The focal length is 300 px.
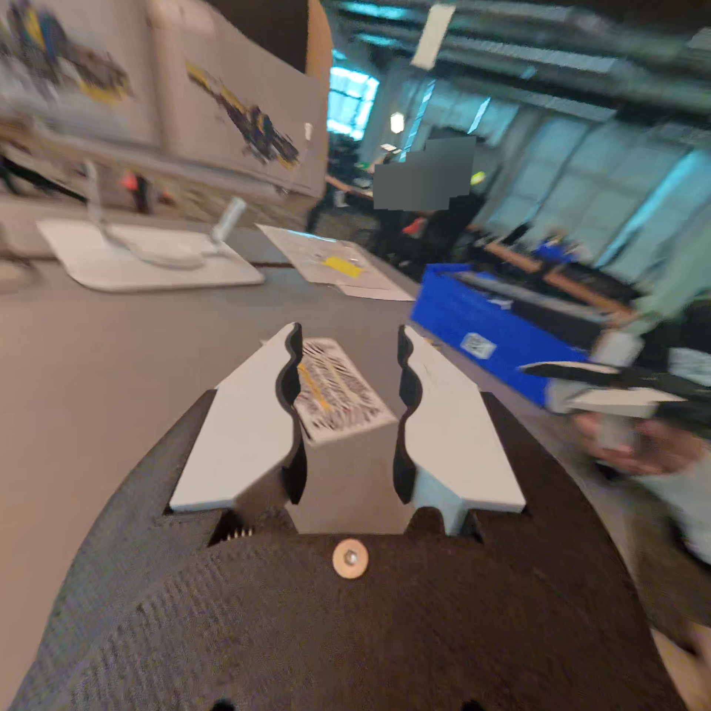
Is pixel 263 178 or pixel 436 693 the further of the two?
pixel 263 178

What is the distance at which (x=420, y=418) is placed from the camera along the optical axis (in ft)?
0.272

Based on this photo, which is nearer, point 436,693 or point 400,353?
point 436,693

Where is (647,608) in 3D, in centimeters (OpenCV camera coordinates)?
(24.0, 20.8, 24.5)

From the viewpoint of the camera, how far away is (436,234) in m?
2.447

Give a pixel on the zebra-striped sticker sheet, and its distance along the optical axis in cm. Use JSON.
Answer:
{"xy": [338, 388], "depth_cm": 32.8}

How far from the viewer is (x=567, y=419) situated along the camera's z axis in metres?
0.459

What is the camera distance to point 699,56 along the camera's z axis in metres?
2.963

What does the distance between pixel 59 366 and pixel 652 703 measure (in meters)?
0.332

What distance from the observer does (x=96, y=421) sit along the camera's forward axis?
208mm

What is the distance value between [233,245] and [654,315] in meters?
5.267

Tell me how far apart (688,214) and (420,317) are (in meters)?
6.437

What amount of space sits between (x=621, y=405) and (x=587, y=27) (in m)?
5.220

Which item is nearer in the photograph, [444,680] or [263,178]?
[444,680]

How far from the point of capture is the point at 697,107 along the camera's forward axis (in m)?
3.497

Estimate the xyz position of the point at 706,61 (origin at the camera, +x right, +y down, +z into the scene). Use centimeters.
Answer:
(349.9, -293.7, 297.8)

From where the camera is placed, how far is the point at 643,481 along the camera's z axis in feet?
1.060

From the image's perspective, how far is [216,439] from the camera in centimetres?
7.6
